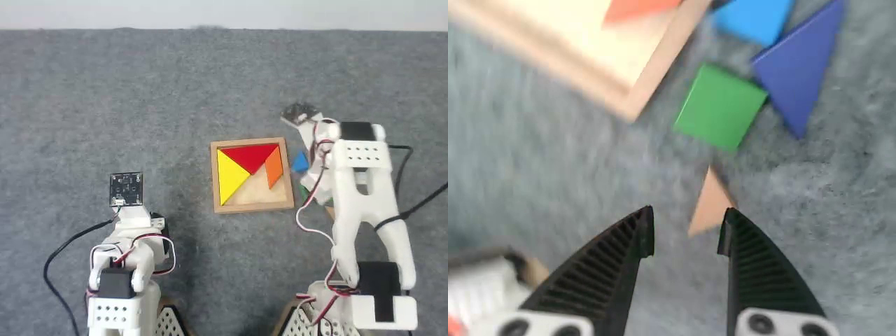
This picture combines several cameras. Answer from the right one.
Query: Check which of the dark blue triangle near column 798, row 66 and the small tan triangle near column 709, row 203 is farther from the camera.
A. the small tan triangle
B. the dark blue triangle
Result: A. the small tan triangle
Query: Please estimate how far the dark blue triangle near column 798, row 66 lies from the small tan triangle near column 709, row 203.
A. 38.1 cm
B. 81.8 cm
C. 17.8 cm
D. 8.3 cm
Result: D. 8.3 cm
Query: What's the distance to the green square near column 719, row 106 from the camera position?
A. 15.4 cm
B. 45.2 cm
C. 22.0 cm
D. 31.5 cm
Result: A. 15.4 cm
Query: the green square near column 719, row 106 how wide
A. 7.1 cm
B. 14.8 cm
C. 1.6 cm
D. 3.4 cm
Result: D. 3.4 cm
